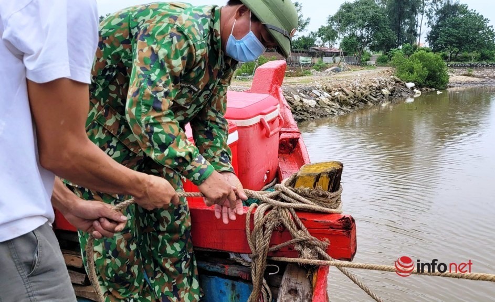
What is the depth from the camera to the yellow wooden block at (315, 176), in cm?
226.4
